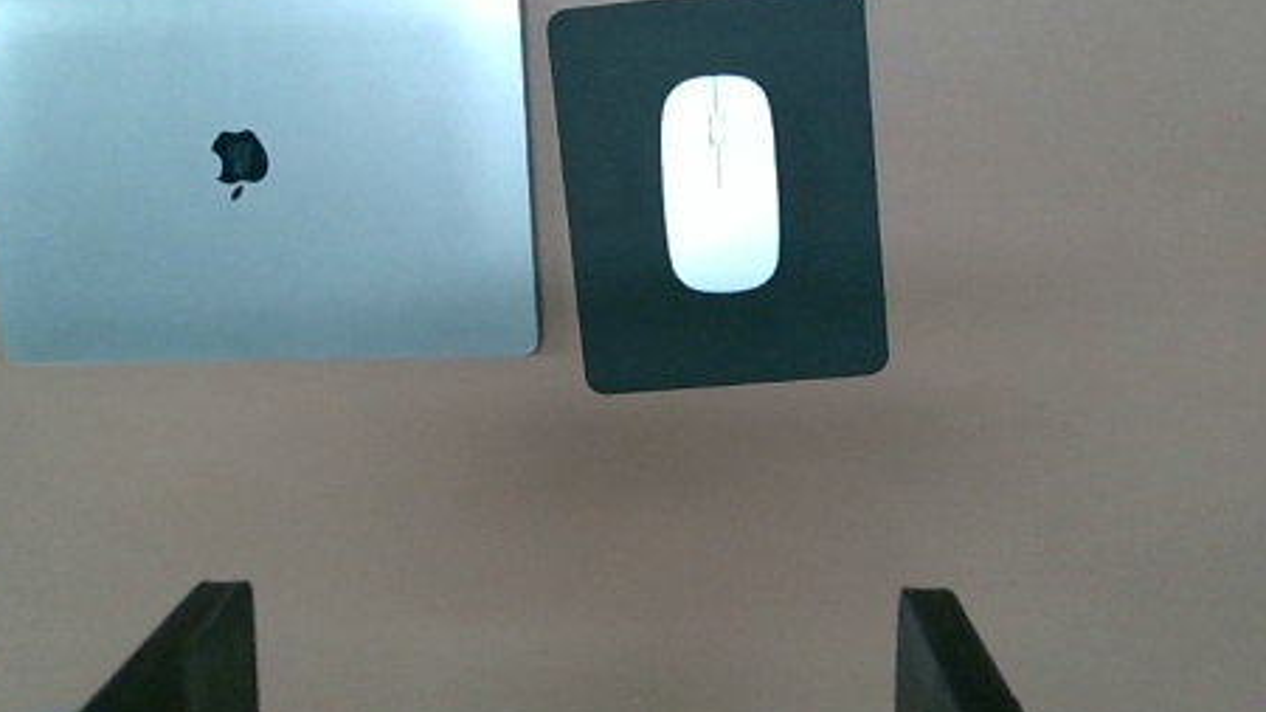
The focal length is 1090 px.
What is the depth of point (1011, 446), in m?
0.586
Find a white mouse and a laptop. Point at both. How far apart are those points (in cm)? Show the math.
White mouse: pixel (724, 229), depth ≈ 57.6 cm
Laptop: pixel (240, 161), depth ≈ 57.5 cm
Offset in the image plane ≈ 25.8 cm
Depth offset = 57.6 - 57.5 = 0.1 cm
Straight-line distance = √(offset in the image plane² + depth offset²) = √(25.8² + 0.1²) = 25.8 cm
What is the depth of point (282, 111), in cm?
57.0
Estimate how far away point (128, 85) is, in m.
0.573
